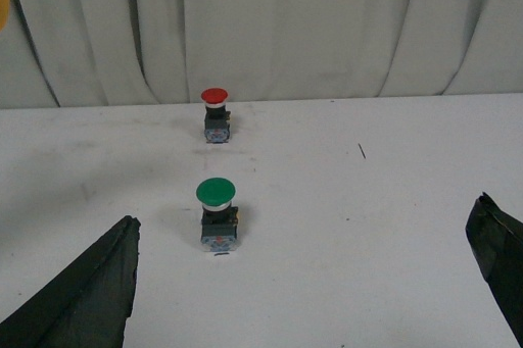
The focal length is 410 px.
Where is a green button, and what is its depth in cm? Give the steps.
Location: (216, 192)
Edges: (196, 192), (234, 192)
Size in pixels = 234 − 196 = 38 px
Real size ≈ 3.7 cm
Depth = focal length × real size ÷ size in pixels = 410 × 3.7 ÷ 38 = 39.9 cm
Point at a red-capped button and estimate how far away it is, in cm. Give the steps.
Location: (216, 95)
Edges: (201, 96), (227, 96)
Size in pixels = 227 − 201 = 26 px
Real size ≈ 3.6 cm
Depth = focal length × real size ÷ size in pixels = 410 × 3.6 ÷ 26 = 56.8 cm
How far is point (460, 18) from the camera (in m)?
0.640
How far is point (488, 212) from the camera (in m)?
0.095
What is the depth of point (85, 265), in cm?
7.9
